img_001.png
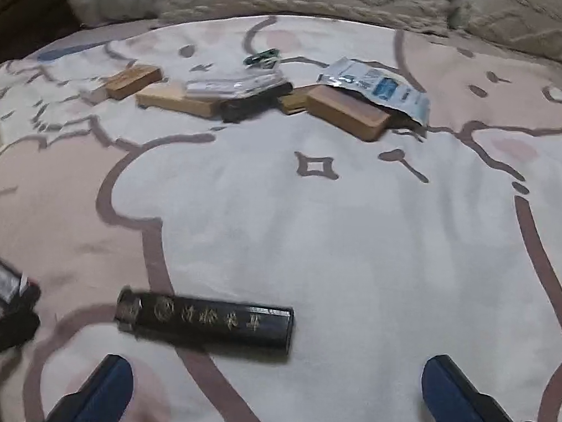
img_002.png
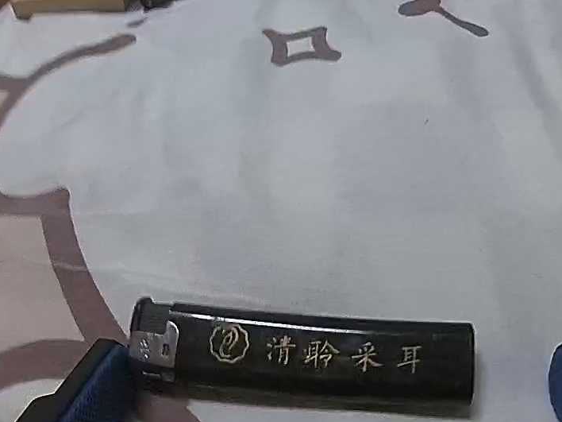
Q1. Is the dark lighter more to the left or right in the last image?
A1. Right

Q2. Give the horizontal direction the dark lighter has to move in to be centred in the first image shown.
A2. Right

